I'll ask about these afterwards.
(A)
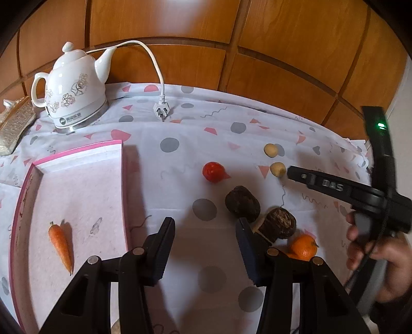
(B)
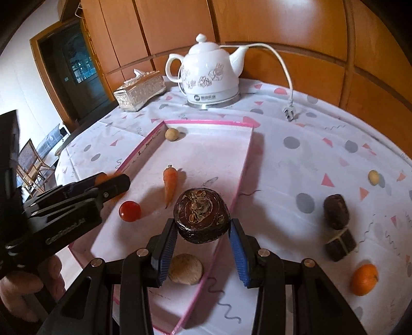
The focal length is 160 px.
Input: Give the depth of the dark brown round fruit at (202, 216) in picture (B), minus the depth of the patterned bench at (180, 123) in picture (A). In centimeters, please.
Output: -15.6 centimetres
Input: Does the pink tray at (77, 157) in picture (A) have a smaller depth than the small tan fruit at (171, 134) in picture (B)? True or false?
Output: True
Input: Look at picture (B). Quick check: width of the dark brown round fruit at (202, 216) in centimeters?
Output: 4.1 centimetres
